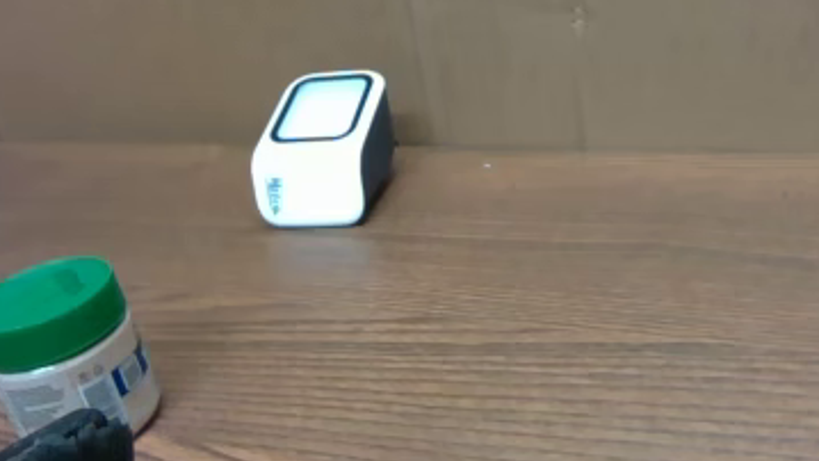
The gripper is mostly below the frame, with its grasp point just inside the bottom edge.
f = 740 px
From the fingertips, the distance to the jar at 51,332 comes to 32.4 cm.
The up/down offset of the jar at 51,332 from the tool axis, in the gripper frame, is 13.3 cm down.
